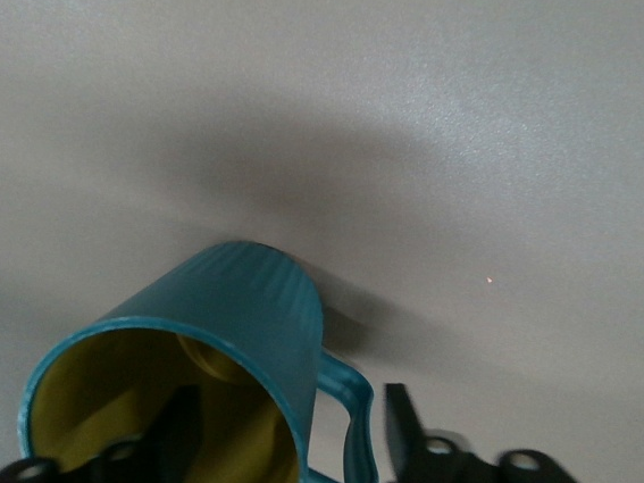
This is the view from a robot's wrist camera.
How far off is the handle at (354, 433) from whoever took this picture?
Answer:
About 7.0 inches.
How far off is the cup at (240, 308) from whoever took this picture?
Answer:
About 5.3 inches.
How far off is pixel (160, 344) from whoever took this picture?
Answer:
About 7.6 inches.
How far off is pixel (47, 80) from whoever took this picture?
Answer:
About 7.6 inches.
